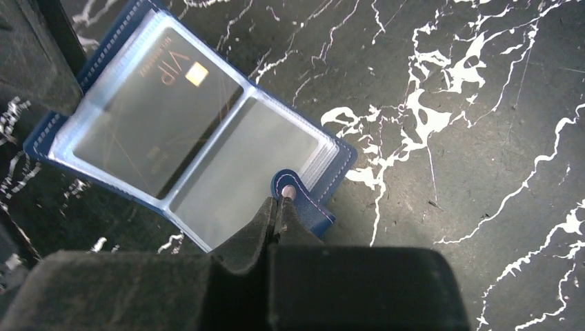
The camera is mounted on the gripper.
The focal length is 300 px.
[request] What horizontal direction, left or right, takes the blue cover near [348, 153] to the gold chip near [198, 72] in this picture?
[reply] left
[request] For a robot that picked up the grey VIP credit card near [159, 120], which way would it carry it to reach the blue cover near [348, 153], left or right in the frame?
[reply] right
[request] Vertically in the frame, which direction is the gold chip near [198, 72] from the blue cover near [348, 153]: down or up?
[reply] up
